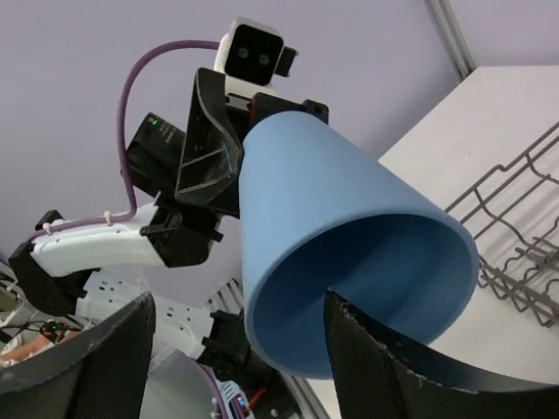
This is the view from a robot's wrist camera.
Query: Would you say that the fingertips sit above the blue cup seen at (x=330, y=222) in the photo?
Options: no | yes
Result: no
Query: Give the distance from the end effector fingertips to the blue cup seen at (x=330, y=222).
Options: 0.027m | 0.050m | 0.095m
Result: 0.050m
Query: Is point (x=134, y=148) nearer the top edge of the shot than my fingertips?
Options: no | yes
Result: yes
